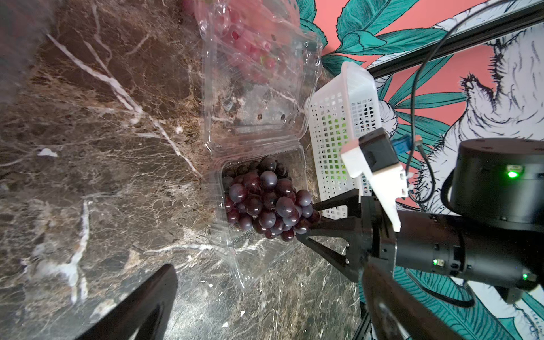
Give me the in-plane correction for aiming the gripper at the white basket at pixel x=344, y=108. Give it in inches. Use signs: + is right and up.
Answer: 5.5, 0.7
what's the forward distance to the container at pixel x=254, y=132 from the fingertips along the gripper's axis
Give it in inches.
Answer: 9.0
What's the remaining forward stroke to the white basket at pixel x=344, y=108 (inches)?
Answer: 11.3
Estimate the left/right move needed to align the gripper with the container at pixel x=254, y=132. Give it in inches. Count right as positive.
Answer: -0.8
